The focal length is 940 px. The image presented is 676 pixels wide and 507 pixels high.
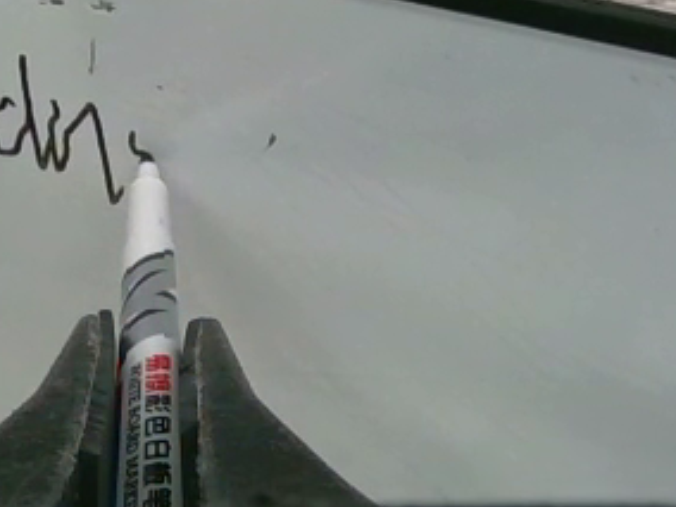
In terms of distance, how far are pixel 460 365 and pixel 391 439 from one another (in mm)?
30

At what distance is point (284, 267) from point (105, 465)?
0.11 metres

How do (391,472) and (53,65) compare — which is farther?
(391,472)

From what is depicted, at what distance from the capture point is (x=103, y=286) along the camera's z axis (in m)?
0.23

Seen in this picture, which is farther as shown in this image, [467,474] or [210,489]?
[467,474]

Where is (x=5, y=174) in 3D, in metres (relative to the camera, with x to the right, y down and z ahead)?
(-0.080, -0.019, 0.215)

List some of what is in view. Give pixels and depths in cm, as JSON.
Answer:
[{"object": "whiteboard", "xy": [503, 239], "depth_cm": 18.7}, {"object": "marker", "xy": [144, 239], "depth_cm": 16.6}]

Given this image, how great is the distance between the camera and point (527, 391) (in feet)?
0.67

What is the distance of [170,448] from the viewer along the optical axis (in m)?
0.11

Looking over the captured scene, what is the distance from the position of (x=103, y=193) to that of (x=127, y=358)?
3.45 inches

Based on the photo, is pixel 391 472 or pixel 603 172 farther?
pixel 391 472

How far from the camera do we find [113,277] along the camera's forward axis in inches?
8.78

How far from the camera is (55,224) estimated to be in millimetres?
219

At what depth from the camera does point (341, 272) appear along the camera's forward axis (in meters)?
0.20

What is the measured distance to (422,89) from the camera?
0.574 feet

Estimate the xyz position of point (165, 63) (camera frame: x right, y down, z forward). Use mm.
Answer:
(-35, -39, 187)

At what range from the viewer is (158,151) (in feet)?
0.65

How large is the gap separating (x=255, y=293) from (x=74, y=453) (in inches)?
4.81
